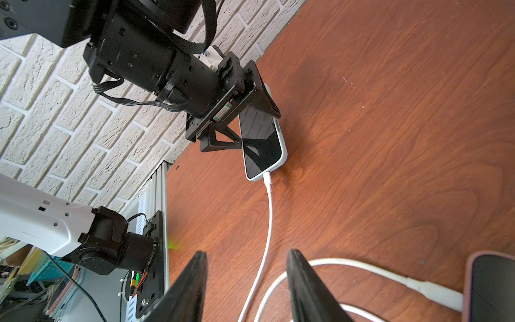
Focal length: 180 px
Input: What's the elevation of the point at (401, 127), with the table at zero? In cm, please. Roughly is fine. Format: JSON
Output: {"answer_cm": 0}
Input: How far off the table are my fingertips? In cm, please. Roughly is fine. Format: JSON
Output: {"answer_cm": 13}
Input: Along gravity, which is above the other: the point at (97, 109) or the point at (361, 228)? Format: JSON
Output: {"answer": "point at (97, 109)"}
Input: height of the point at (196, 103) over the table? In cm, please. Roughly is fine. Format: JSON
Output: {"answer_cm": 15}
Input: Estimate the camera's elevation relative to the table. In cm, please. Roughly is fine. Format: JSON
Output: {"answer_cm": 21}
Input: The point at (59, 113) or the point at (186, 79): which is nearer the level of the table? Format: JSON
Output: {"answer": "point at (186, 79)"}
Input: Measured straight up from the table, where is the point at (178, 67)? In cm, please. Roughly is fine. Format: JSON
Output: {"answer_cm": 19}
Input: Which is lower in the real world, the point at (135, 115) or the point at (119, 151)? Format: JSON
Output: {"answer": "point at (119, 151)"}
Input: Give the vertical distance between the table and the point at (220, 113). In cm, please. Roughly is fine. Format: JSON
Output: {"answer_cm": 12}
